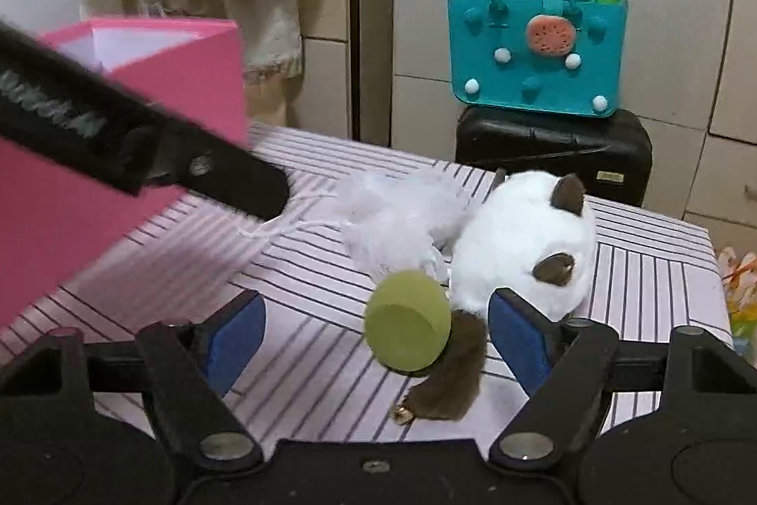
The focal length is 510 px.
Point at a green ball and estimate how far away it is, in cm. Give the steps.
Pixel: (408, 314)
Opposite edges: (364, 321), (450, 321)
Apparent span = 450 - 364 = 86 px
True span ≈ 3.9 cm
Depth = focal length × true span / apparent span = 510 × 3.9 / 86 = 23.1 cm
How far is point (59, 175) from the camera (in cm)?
25.0
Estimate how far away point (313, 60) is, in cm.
134.5
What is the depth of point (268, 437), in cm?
18.9
